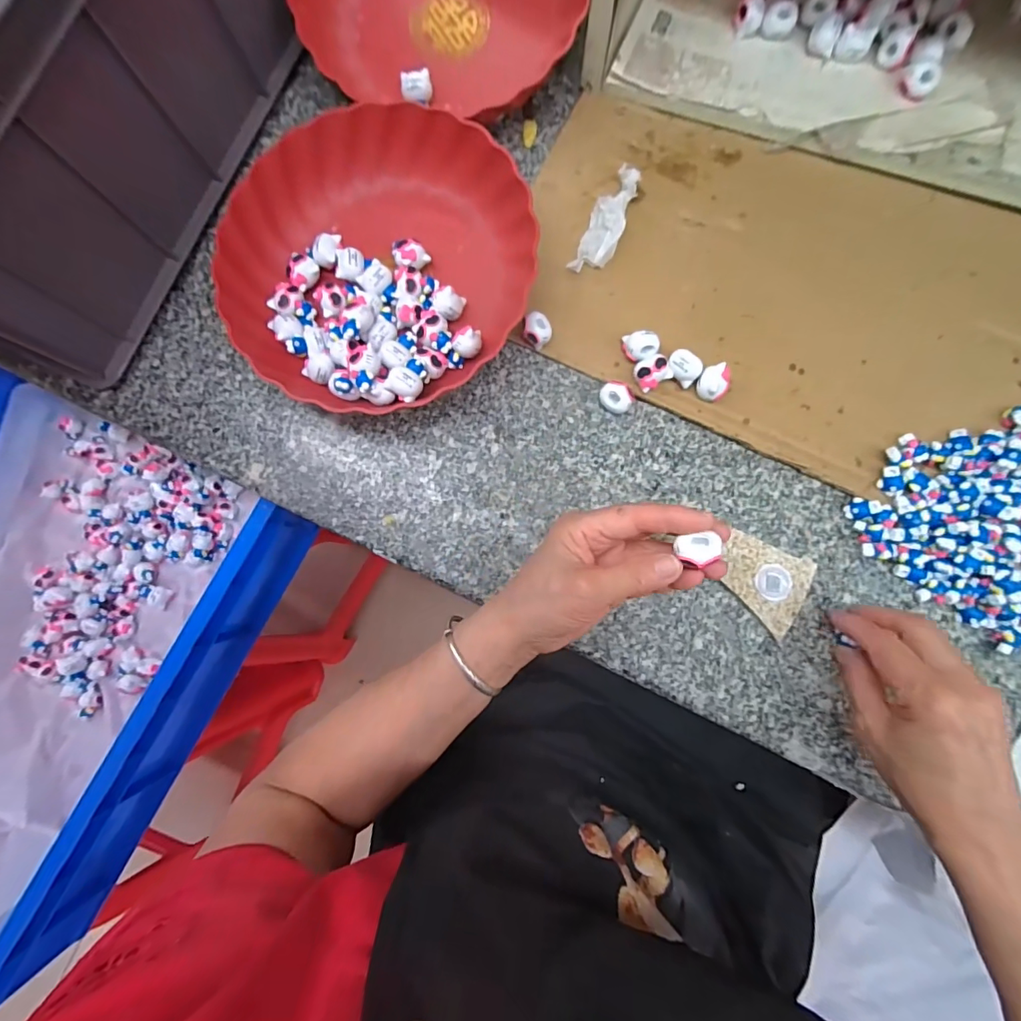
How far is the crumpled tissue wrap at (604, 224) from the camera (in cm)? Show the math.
Opposite edges: (628, 164), (578, 272)
Real span: about 9.6 cm
Span in the image = sqrt((628 - 578)^2 + (272 - 164)^2) = 119 px
Focal length: about 470 px
Distance = focal length * real span / span in the image = 470 * 9.6 / 119 = 37.9 cm
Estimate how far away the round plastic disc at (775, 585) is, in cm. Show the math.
Opposite edges: (754, 584), (793, 584)
Real span: about 2.9 cm
Span in the image = 793 - 754 = 39 px
Distance = focal length * real span / span in the image = 470 * 2.9 / 39 = 34.9 cm
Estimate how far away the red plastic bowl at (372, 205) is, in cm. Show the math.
Opposite edges: (211, 257), (537, 257)
Real span: about 25.9 cm
Span in the image = 537 - 211 = 326 px
Distance = focal length * real span / span in the image = 470 * 25.9 / 326 = 37.3 cm
